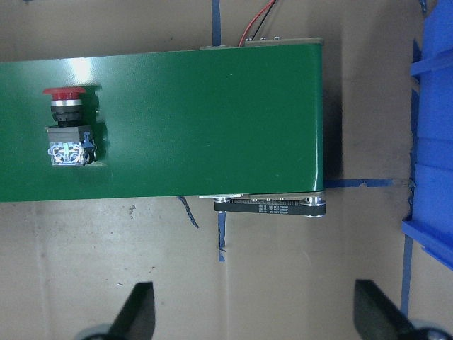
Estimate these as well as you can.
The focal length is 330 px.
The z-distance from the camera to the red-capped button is 33 cm.
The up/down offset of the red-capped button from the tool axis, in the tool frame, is 11 cm up.
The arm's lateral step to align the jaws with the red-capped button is 18 cm to the left.
